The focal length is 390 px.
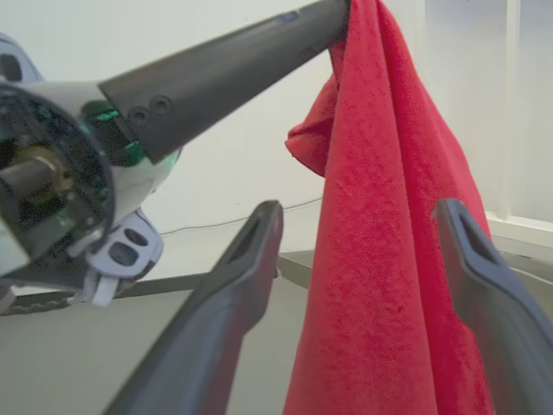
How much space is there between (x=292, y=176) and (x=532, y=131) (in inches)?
24.11

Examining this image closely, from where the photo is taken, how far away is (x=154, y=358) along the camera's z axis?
0.07m

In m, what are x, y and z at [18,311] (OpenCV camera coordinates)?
(-0.667, 0.270, 1.143)

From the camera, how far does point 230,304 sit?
7.9 centimetres

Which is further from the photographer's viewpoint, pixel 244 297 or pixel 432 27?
pixel 432 27

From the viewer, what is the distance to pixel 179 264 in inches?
43.64

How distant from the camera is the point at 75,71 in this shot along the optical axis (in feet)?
2.80

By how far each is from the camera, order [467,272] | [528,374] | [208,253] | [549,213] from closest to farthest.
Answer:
[528,374], [467,272], [549,213], [208,253]

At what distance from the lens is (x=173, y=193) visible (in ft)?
3.32

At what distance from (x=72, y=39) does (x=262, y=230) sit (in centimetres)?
90.4

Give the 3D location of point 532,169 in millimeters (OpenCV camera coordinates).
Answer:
(628, -91, 855)

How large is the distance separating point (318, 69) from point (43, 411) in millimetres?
895

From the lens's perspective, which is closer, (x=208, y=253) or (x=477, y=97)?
(x=477, y=97)

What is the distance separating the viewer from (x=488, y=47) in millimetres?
831

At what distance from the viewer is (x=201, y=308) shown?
78 mm

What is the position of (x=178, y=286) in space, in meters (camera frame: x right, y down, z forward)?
(-0.259, 0.213, 1.129)

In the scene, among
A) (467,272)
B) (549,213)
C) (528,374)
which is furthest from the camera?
(549,213)

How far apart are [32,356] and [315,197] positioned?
0.74 metres

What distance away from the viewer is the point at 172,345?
0.07 metres

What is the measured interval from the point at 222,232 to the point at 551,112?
0.87 metres

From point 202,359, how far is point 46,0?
0.95m

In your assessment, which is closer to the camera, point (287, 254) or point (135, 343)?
point (135, 343)

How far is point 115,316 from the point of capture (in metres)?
1.06
